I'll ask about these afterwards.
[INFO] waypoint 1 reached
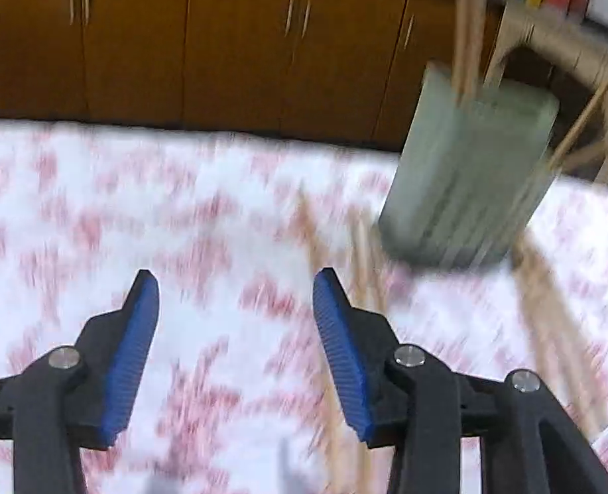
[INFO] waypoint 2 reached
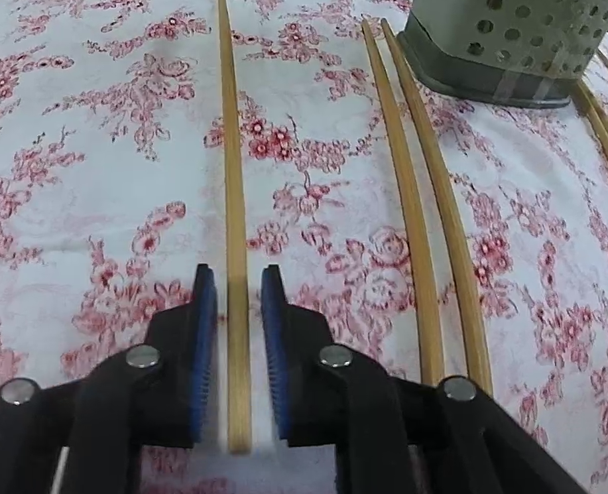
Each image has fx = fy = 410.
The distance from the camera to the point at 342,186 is 0.159 metres.
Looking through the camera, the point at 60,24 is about 0.192 metres away.
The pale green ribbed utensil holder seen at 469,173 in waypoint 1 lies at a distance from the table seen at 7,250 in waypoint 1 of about 0.336 metres.
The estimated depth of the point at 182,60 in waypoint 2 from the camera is 0.185 metres.
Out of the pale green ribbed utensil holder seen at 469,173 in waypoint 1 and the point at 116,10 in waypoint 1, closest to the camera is the pale green ribbed utensil holder seen at 469,173 in waypoint 1.
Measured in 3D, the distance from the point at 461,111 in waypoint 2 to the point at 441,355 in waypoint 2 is 0.132 metres.
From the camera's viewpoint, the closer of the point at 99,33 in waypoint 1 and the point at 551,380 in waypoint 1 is the point at 551,380 in waypoint 1.
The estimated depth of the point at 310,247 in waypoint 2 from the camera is 0.143 metres.
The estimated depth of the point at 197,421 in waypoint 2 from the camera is 0.072 metres.
